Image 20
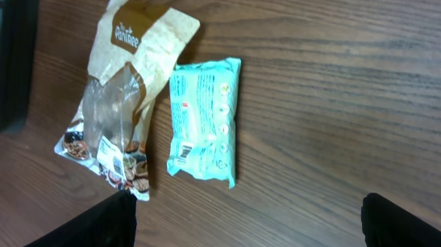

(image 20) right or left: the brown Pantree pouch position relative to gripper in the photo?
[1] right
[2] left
[2] left
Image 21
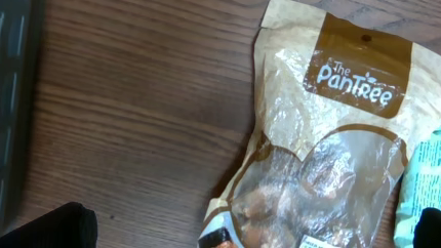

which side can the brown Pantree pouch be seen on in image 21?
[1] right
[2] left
[1] right
